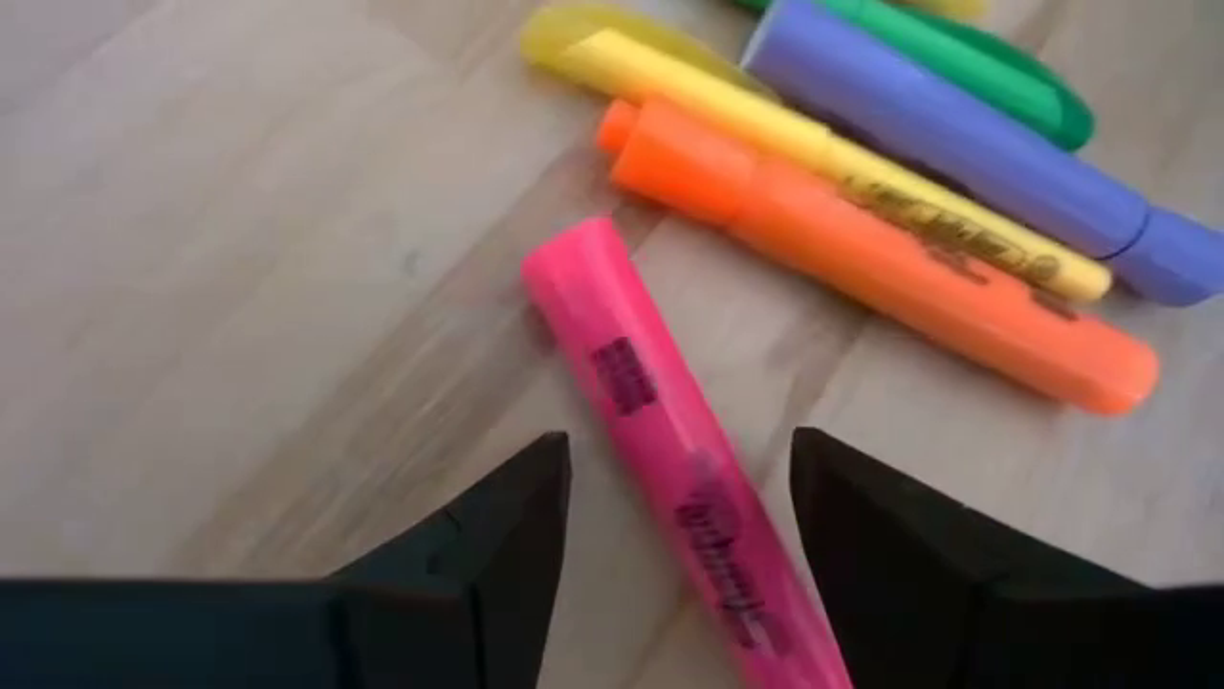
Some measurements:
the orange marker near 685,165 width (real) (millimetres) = 15
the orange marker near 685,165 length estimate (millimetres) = 124
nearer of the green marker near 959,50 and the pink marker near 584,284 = pink marker
